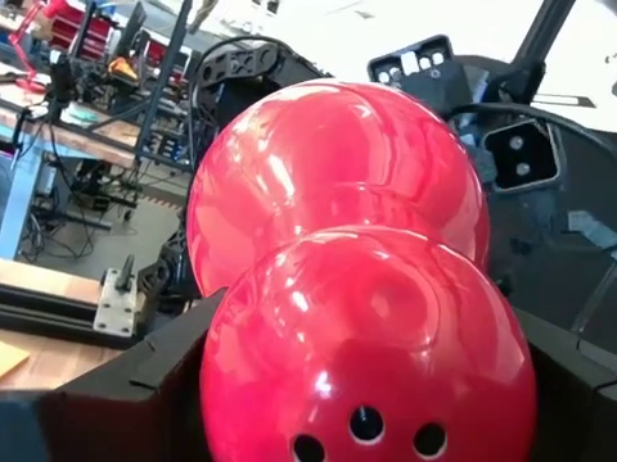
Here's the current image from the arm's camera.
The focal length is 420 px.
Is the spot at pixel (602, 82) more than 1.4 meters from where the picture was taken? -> Yes.
